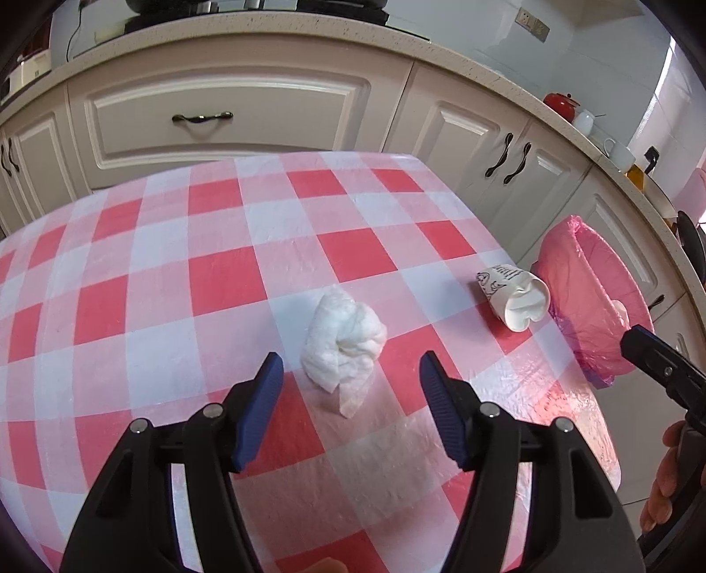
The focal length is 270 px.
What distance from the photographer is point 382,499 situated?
0.417 ft

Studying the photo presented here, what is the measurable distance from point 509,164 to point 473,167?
102 mm

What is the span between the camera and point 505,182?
57.1cm

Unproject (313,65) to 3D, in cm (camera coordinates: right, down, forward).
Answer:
(-6.5, -37.9, 33.9)

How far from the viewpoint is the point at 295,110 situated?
0.411 meters

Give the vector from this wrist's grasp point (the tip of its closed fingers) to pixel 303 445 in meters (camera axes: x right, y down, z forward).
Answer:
(-0.028, 0.056, 0.008)

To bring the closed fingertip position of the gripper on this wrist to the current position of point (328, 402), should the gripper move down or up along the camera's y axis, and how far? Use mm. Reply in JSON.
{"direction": "down", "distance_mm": 35}

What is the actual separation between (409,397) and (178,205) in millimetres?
272

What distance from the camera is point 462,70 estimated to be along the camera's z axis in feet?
1.073

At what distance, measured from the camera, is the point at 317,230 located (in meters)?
0.244

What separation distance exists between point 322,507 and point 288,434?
0.050 metres

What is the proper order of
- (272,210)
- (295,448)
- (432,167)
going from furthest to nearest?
1. (432,167)
2. (272,210)
3. (295,448)

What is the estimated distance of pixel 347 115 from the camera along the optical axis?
432 mm

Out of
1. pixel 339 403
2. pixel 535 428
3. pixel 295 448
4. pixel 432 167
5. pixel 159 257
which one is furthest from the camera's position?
pixel 432 167

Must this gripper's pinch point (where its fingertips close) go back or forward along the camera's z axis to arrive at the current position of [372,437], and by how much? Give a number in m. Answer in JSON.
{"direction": "forward", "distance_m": 0.020}

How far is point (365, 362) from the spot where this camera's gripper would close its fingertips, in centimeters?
2.5

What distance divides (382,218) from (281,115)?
1.066 feet

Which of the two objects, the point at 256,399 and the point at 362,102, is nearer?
the point at 256,399

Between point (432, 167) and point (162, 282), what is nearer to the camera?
point (162, 282)

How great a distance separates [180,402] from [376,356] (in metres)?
0.125

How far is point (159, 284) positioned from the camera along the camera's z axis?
17.3 cm

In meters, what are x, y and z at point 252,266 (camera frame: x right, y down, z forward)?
(-0.078, -0.019, 0.204)

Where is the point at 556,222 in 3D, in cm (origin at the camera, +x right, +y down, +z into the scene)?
(63.9, -21.0, 65.5)

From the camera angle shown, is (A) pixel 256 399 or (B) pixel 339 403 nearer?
(A) pixel 256 399

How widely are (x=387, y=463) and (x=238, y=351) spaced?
4.66 inches

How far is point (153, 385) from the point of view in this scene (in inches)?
5.20

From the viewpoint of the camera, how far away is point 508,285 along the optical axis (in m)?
0.199
